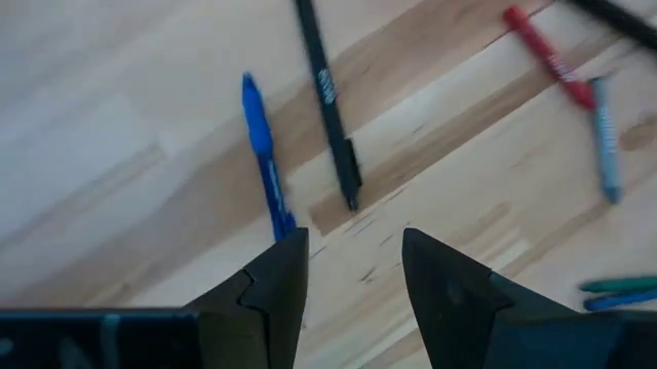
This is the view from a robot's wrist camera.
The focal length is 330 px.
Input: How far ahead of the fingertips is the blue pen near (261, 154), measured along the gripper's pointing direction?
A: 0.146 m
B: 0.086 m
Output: B
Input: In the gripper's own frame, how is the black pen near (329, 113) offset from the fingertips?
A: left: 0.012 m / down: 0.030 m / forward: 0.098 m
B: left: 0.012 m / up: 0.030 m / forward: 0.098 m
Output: B
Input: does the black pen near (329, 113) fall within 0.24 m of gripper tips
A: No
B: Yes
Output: B
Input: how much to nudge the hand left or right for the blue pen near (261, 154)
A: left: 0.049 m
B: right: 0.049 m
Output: A
